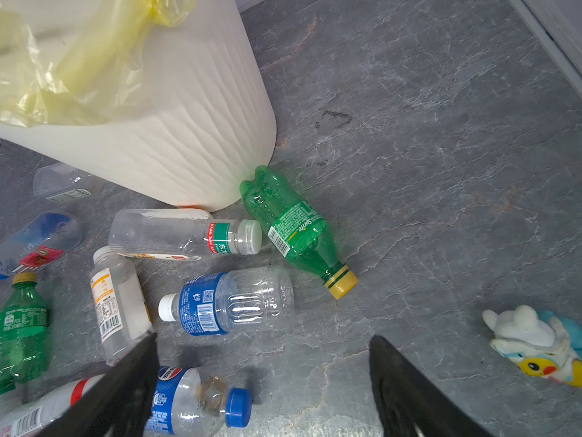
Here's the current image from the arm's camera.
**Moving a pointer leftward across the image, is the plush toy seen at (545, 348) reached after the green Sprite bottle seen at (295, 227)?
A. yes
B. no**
B

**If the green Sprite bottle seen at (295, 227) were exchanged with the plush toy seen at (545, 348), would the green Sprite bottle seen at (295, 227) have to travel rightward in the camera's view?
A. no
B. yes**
B

